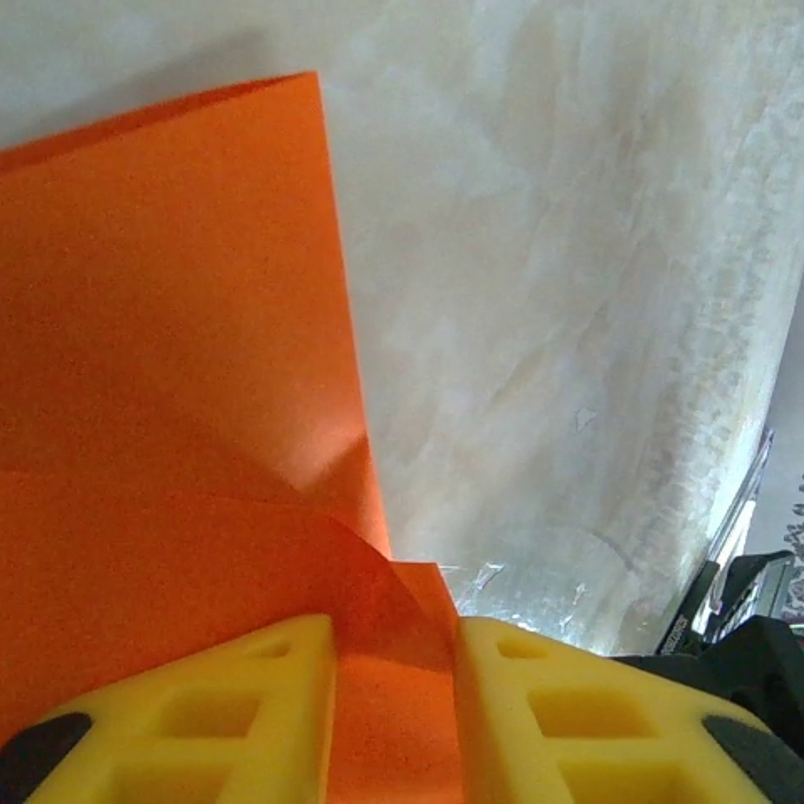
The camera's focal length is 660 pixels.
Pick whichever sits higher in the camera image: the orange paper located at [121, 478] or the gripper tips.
The orange paper located at [121, 478]
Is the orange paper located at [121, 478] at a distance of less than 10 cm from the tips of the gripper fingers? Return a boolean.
True
